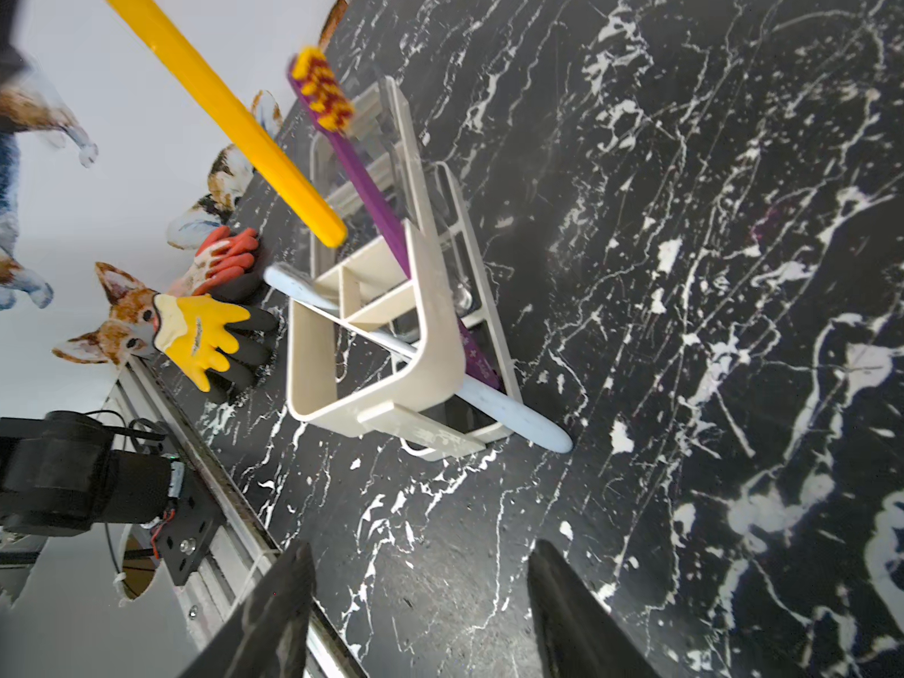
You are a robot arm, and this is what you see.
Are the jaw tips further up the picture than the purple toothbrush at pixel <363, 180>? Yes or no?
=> No
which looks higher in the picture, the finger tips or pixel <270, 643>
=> The finger tips
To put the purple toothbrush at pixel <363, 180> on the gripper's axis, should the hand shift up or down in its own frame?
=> up
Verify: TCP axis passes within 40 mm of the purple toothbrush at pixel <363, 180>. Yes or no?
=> No
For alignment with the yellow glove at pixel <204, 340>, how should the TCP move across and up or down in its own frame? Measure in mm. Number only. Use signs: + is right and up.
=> -248, -105
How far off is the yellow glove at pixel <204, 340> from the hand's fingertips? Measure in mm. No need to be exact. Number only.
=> 421
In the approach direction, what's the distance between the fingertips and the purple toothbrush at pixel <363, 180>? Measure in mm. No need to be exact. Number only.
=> 111
